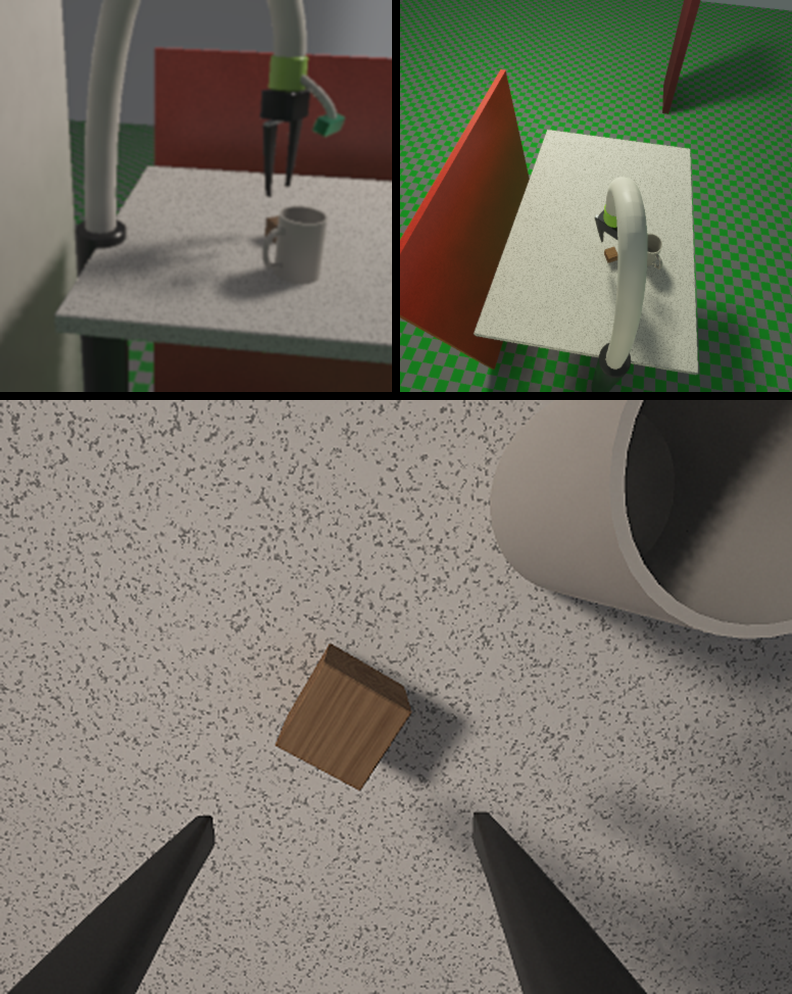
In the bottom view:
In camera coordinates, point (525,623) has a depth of 21.2 centimeters.
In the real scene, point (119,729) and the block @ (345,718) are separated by 10.7 centimeters, point to point.
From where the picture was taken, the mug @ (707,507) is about 17.8 centimeters away.
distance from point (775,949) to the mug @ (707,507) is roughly 23.2 centimeters
